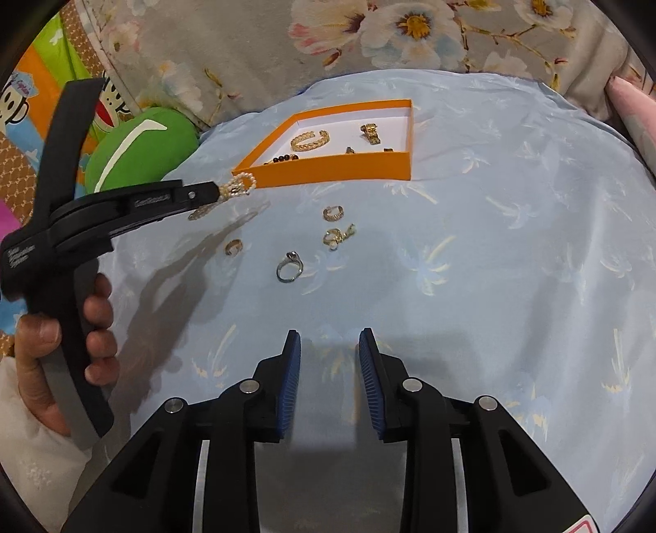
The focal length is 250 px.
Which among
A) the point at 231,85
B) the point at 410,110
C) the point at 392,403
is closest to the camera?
the point at 392,403

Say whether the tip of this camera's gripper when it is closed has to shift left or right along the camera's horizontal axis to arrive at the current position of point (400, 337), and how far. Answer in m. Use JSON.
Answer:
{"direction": "right", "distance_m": 0.038}

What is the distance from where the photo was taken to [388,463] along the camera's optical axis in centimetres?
9.2

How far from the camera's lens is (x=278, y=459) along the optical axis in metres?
0.104

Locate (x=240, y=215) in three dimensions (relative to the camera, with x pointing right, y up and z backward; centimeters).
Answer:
(-9.7, 6.6, -25.9)

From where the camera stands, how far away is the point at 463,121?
284 mm

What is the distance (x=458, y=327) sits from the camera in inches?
4.96

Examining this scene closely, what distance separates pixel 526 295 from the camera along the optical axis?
0.122 meters

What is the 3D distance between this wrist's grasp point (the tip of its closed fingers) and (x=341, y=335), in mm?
15

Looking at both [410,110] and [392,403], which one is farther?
[410,110]

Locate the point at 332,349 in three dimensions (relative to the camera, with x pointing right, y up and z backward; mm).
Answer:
(2, -41, -139)

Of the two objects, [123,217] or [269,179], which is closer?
[123,217]

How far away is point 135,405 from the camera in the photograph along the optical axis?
0.139 metres

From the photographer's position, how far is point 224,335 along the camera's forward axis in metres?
0.162

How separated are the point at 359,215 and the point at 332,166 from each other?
0.069 meters

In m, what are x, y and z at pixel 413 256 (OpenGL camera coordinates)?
(0.057, 0.013, -0.166)

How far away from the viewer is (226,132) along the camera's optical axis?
46.5 centimetres

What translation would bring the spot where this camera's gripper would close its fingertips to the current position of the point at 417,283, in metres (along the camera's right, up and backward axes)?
(0.053, 0.032, -0.023)

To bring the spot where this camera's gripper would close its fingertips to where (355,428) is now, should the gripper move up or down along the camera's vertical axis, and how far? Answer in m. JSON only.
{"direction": "down", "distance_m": 0.038}

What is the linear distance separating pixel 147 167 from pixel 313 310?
24.36 inches

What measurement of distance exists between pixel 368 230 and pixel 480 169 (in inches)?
5.89

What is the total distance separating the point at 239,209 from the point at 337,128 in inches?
8.39

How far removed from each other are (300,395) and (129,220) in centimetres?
12.5

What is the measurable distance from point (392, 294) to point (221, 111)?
2.203ft

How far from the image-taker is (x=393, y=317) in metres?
0.141

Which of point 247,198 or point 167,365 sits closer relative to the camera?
point 167,365

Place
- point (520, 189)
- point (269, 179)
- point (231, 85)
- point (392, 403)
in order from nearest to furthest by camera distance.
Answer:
1. point (392, 403)
2. point (520, 189)
3. point (269, 179)
4. point (231, 85)
